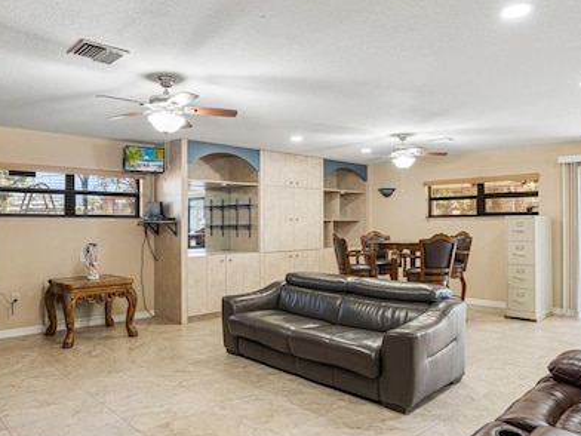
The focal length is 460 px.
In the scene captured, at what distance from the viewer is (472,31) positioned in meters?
2.72

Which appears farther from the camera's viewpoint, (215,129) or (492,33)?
(215,129)

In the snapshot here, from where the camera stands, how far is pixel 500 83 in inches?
147

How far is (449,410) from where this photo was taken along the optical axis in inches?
128

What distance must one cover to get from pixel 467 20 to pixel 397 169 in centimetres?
583

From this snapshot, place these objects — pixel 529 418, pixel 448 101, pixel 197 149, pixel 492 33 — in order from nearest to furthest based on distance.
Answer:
pixel 529 418, pixel 492 33, pixel 448 101, pixel 197 149

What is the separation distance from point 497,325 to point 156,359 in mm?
4212

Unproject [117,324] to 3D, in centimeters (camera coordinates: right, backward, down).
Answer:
(-226, -603, 139)

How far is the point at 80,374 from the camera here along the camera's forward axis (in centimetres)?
406

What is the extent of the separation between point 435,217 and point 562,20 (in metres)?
5.49

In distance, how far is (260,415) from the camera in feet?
10.4

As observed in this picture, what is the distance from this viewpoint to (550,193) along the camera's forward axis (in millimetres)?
6629

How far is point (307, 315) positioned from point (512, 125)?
3235mm

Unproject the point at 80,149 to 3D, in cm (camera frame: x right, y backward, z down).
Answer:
(-267, -590, -88)

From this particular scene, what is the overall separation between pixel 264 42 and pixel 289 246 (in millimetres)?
4735

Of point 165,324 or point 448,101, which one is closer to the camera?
point 448,101

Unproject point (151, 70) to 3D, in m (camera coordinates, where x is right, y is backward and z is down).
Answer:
(-1.01, -3.38, -1.08)

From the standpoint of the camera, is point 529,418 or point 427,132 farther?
point 427,132

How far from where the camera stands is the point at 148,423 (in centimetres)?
306

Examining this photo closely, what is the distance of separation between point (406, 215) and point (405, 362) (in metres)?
5.34

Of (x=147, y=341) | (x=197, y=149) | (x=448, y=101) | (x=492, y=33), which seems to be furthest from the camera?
(x=197, y=149)

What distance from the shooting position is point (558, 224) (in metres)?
6.56

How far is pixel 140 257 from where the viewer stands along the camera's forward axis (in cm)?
648
